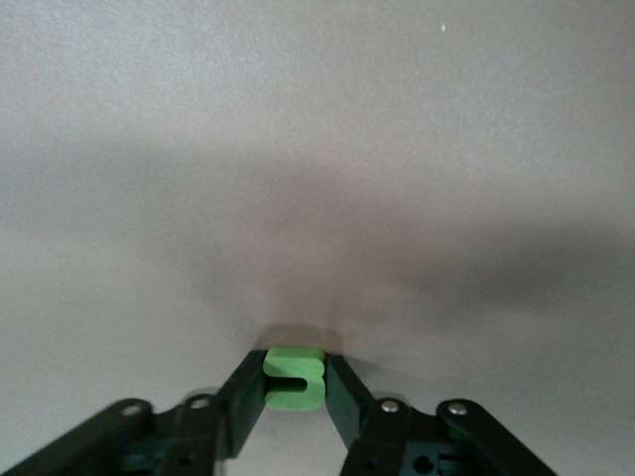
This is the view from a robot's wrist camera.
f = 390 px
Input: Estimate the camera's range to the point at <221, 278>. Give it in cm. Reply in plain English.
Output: Looking through the camera, the point at <221, 278> is about 14.7 centimetres away.
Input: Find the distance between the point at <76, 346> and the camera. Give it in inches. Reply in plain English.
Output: Looking through the camera, the point at <76, 346> is about 6.3 inches away.
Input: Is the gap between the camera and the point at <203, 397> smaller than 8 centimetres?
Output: No
